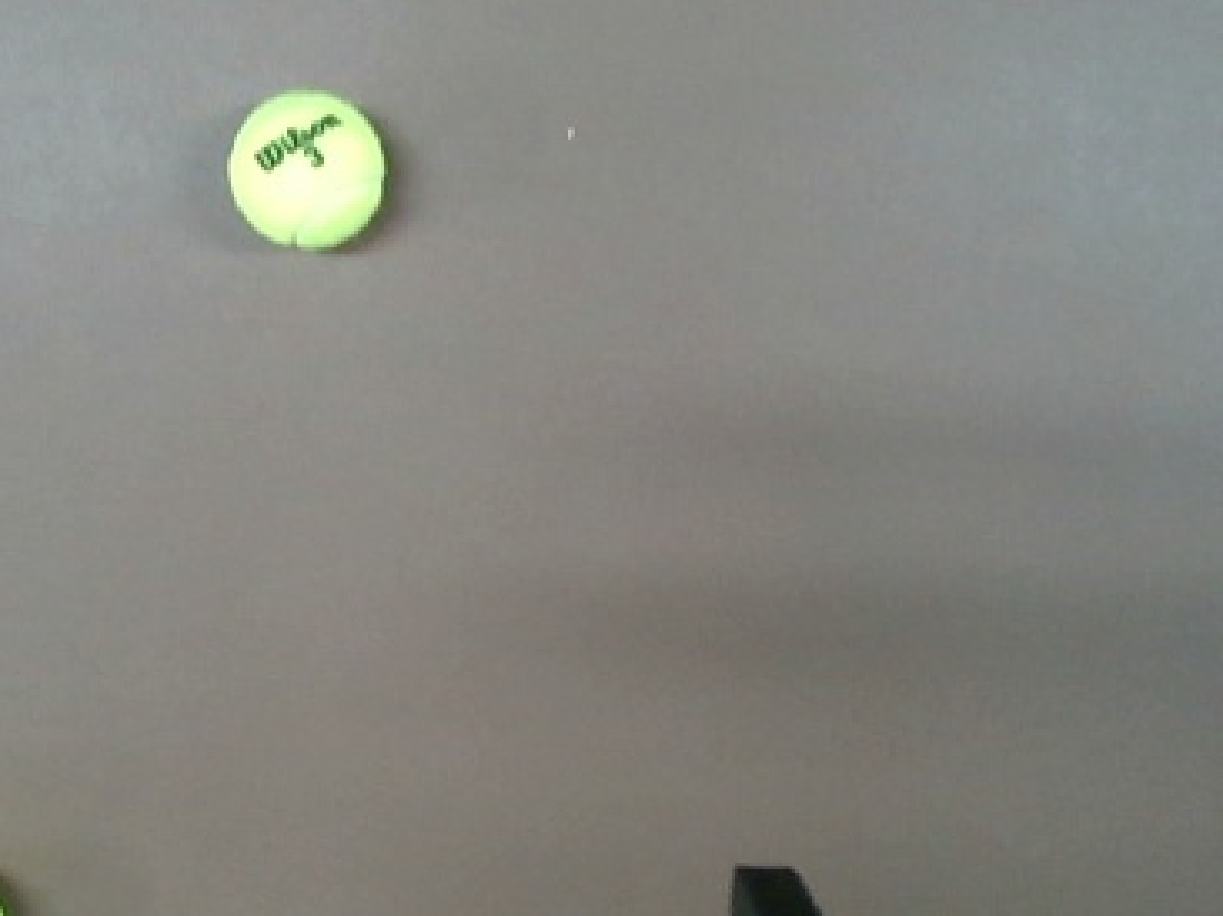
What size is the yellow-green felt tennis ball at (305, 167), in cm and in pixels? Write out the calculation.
Actual size ≈ 6.8 cm
Endpoints: (305, 91), (305, 249)
Apparent size = 249 − 91 = 158 px
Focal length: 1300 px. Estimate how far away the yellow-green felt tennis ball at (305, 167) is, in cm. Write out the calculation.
Depth = focal length × actual size ÷ apparent size = 1300 × 6.8 ÷ 158 = 55.9 cm
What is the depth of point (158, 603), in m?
0.646
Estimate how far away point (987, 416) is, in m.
0.627
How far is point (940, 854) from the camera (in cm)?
66.1
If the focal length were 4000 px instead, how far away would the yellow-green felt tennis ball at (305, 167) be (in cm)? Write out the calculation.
Depth = focal length × actual size ÷ apparent size = 4000 × 6.8 ÷ 158 = 172.2 cm
